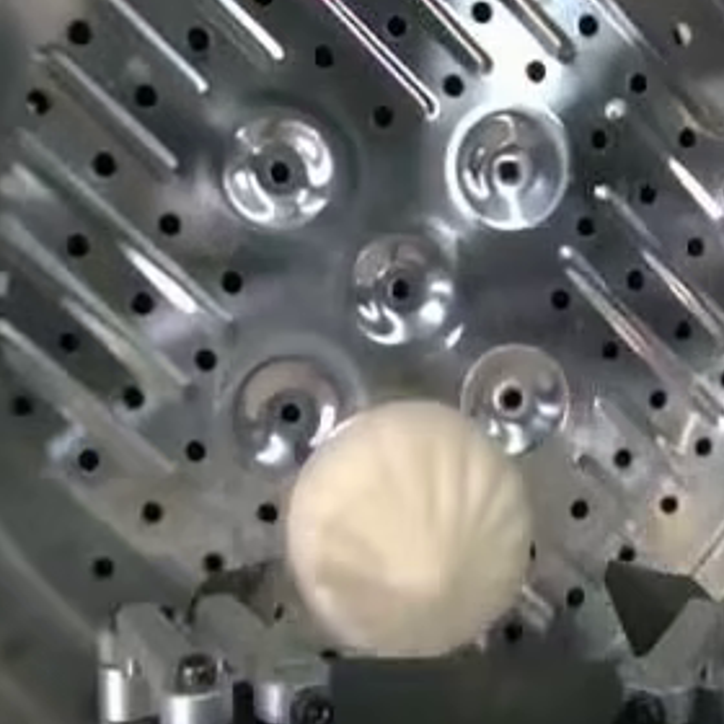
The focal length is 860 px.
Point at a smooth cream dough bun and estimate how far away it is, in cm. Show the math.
Location: (407, 521)
Edge pixels: (320, 623), (496, 447)
Span in pixels = sqrt((496 - 320)**2 + (623 - 447)**2) = 249 px
Real span ~ 7.2 cm
Distance = focal length * real span / span in pixels = 860 * 7.2 / 249 = 24.9 cm
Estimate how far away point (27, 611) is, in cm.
24.2
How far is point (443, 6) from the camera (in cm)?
26.5
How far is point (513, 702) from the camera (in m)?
0.157
